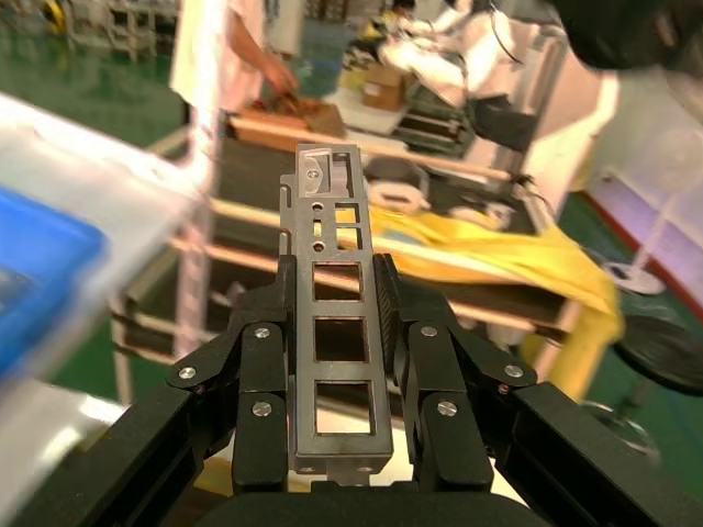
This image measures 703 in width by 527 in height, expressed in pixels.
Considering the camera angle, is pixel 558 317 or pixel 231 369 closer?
pixel 231 369

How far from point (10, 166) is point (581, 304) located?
1.08 m

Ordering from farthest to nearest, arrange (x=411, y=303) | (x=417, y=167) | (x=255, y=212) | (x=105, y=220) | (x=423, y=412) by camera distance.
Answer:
(x=417, y=167) > (x=255, y=212) > (x=105, y=220) > (x=411, y=303) > (x=423, y=412)

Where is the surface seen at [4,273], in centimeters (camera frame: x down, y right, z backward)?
(0.7, -23.6, -30.3)

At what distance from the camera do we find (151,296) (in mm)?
1248

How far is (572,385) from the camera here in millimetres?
1144

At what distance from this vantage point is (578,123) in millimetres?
2189

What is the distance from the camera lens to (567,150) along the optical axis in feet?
7.36

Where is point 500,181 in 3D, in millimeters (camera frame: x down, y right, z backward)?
(-294, 529, -1775)

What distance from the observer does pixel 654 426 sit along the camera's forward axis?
7.135 ft

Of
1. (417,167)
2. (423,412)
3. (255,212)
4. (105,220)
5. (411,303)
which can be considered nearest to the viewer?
(423,412)

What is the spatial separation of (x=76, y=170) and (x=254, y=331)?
46.0 centimetres

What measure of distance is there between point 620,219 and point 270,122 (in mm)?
3860

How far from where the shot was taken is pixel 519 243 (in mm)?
1176

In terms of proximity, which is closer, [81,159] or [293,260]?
[293,260]

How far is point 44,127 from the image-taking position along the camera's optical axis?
1.682 ft

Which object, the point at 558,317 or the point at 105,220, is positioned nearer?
the point at 105,220

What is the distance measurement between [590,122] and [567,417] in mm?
2398

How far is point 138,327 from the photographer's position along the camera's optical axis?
47.14 inches

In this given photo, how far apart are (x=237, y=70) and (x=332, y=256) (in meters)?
1.62

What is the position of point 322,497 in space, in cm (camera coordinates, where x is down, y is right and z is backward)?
(3.5, -0.4, -7.1)

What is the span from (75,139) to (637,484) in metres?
0.59

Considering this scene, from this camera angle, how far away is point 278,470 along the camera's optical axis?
81 mm
